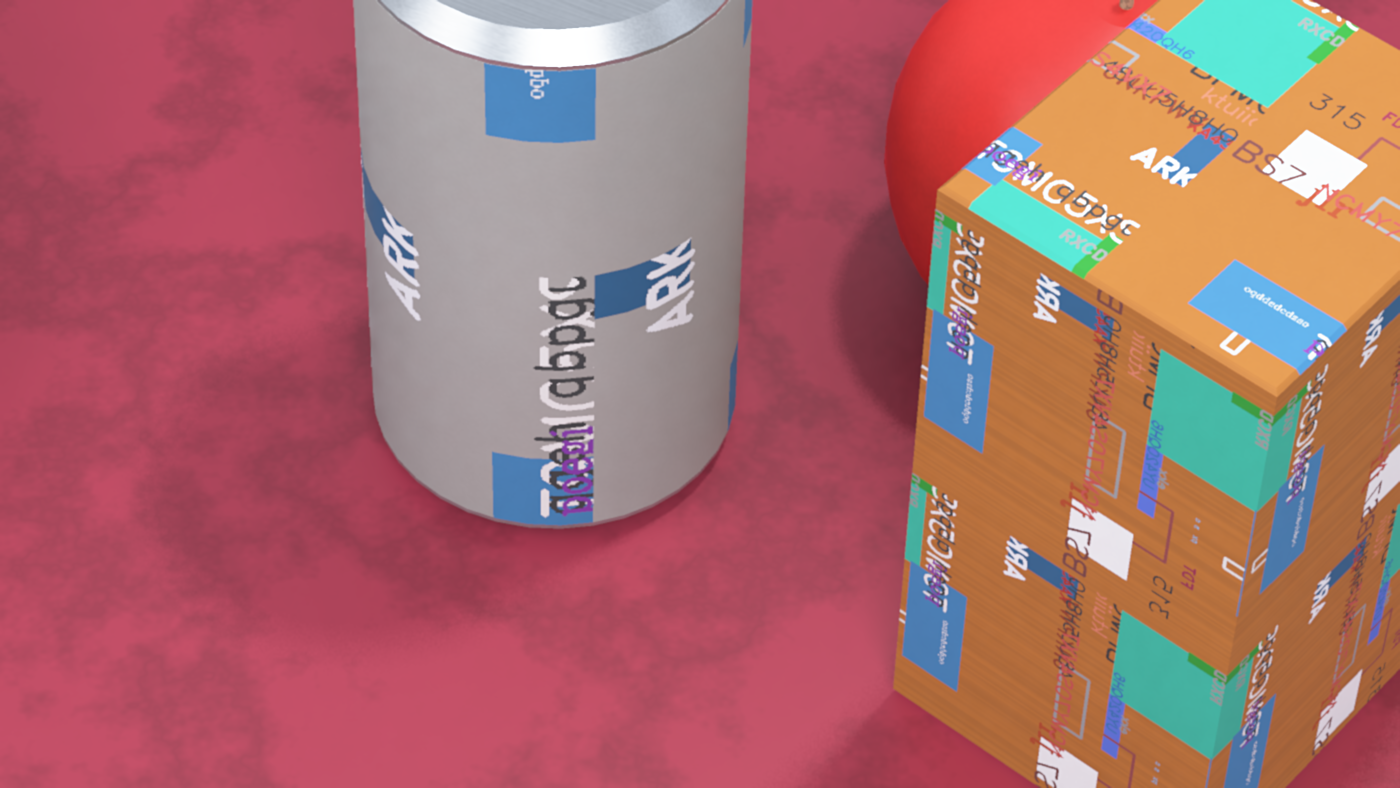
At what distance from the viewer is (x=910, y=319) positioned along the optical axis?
32.52 inches

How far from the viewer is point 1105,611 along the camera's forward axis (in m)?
0.710

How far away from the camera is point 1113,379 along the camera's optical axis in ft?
2.205

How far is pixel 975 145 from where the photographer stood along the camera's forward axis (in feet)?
2.536

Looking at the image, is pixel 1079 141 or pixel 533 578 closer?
pixel 1079 141

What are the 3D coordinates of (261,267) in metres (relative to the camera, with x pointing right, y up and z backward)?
(-0.082, 0.024, -0.831)

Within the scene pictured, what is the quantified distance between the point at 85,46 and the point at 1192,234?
0.284 meters

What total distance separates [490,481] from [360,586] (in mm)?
30

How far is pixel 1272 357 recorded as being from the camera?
0.652m

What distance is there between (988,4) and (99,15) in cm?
19.3

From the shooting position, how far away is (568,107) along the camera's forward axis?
2.319 feet

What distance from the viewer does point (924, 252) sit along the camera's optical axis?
0.792 m

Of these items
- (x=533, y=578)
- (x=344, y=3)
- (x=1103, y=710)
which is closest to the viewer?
(x=1103, y=710)

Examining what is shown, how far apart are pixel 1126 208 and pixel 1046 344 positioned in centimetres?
2.5

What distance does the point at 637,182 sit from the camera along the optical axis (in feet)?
2.376

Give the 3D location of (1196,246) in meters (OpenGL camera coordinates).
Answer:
(0.075, 0.022, -0.667)

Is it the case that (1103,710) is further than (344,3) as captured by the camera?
No

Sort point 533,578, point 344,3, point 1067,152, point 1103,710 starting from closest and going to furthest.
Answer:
point 1067,152, point 1103,710, point 533,578, point 344,3

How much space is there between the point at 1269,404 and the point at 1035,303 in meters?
0.043

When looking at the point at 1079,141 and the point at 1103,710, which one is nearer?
the point at 1079,141

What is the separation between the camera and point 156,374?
31.99 inches

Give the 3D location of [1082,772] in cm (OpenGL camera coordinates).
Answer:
(6.4, -6.3, -74.2)
